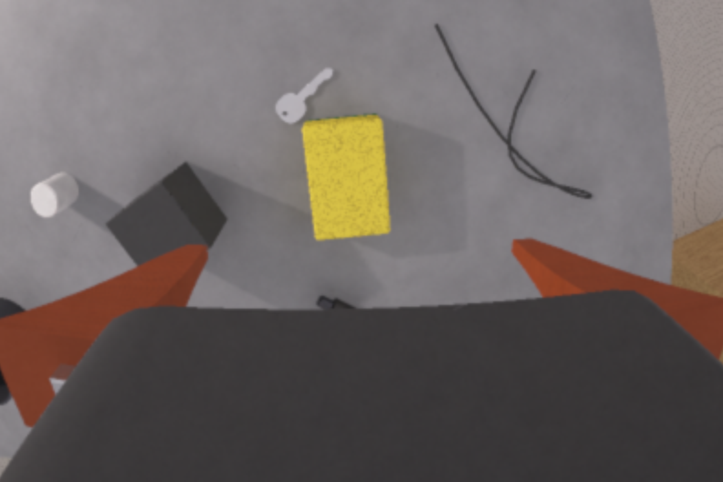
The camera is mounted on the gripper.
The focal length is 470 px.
[request] What's the sideways correction so the jaws line up with the cylinder? (Unit: m) Use a full sentence.
[reply] In the left-right direction, the cylinder is displaced from the claw by 0.242m to the left.
[request] Is pixel 599,11 at a distance of less than 0.84m from the tips of the gripper fingers? True or false?
[reply] true
[request] Tell me which way, left or right, the TCP should go for the box at pixel 168,218. Use a full sentence.
[reply] The box at pixel 168,218 is positioned to the gripper's left.
[request] Tell me if the tool tip is pointed at the sponge at pixel 347,176 with no more than 0.01m of miss. True or false?
[reply] false
[request] Which way, and how far, should the hand shift sideways to be centered on the key? (Unit: m) Use a full sentence.
[reply] The lateral move that lines the hand up with the key is 0.037m to the left.
[request] Distance from the jaw tips to the box at pixel 168,218 along the approach axis? (Unit: m) Use a full sentence.
[reply] Depth-wise, along the approach, the box at pixel 168,218 lies in front of the fingers by 0.169m.
[request] What vertical correction in the tool frame aligns the tool tip with the key? (Unit: m) Use a full sentence.
[reply] On the wrist cam picture, the key is away from where the fingers aim, vertically, by 0.026m up.
[request] Quick check: fingertips to the cylinder, along the approach axis, how far? (Unit: m) Use a full sentence.
[reply] The forward offset of the cylinder from the gripper's fingertips along the tool axis is 0.192m.
